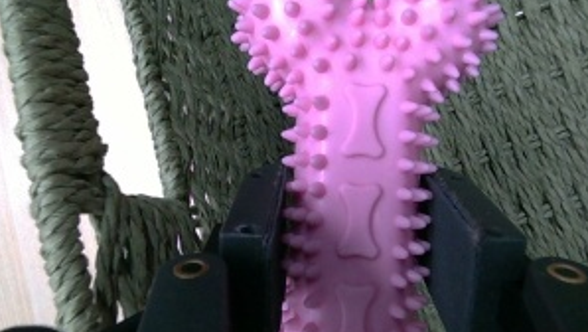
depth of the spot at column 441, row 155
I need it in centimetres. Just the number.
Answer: 17.2
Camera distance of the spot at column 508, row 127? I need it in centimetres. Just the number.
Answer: 16.6
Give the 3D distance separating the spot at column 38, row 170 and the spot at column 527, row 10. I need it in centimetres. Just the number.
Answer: 17.6
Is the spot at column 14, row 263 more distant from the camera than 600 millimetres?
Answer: Nope
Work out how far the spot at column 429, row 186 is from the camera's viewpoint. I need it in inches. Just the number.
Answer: 3.3
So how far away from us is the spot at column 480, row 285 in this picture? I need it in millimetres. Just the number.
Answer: 67
